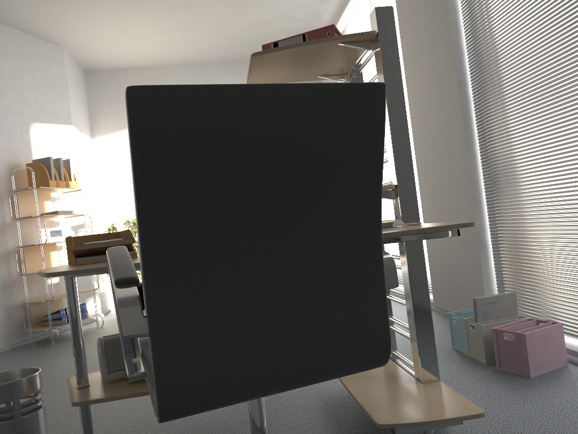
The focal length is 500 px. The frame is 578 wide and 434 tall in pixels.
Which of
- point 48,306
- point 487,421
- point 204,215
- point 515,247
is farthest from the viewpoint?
point 48,306

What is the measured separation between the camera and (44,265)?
440 centimetres

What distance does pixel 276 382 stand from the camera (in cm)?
97

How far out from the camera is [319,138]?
0.94 m

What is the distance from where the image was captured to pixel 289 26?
5.63m

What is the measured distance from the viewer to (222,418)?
2.14 meters

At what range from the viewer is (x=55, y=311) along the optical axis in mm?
4837

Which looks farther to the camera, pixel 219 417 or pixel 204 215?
pixel 219 417

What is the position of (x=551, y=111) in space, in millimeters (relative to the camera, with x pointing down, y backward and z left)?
(-502, -2373, -1243)

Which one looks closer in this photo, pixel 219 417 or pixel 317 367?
pixel 317 367

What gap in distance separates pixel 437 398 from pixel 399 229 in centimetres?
63

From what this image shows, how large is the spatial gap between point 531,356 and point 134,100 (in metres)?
2.05

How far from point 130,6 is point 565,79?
3910 mm

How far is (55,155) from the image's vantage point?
16.9ft

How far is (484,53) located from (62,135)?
4.27 m

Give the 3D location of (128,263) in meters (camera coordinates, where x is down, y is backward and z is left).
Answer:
(0.10, -1.06, 0.34)

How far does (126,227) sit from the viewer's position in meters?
6.27

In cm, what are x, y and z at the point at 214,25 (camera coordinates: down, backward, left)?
(-205, -535, 80)

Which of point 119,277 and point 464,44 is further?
point 464,44

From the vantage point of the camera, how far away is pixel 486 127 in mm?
2952

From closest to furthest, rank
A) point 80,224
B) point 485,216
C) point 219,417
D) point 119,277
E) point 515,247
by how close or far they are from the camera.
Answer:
1. point 119,277
2. point 219,417
3. point 515,247
4. point 485,216
5. point 80,224

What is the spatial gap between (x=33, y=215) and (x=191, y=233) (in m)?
4.45

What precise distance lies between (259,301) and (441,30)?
2818 mm
